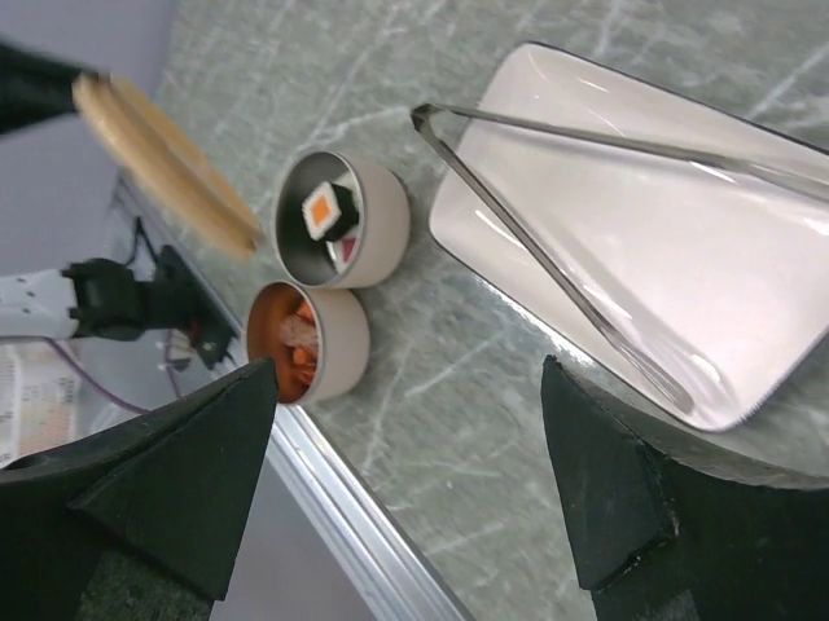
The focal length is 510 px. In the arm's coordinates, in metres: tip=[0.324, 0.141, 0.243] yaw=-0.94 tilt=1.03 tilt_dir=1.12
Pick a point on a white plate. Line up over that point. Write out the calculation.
White plate: pixel (648, 259)
Where the gripper would land: (626, 333)
Gap right in the image ≈ 0.010 m
Gap up in the image ≈ 0.046 m
Image right, in the arm's axes = (cos(yaw), sin(yaw)) = (cos(-0.94), sin(-0.94)) = (0.590, -0.808)
Image up, in the arm's axes = (-sin(yaw), cos(yaw)) = (0.808, 0.590)
Move = gap right × image right + gap up × image up = 0.010 × (0.590, -0.808) + 0.046 × (0.808, 0.590) = (0.043, 0.019) m
Goal = tip + move = (0.324, 0.141) + (0.043, 0.019) = (0.367, 0.160) m
Distance to move = √(0.043² + 0.019²) = 0.047 m
Lined up before moving (within 0.02 m)? 0.047 ≥ 0.02, so no
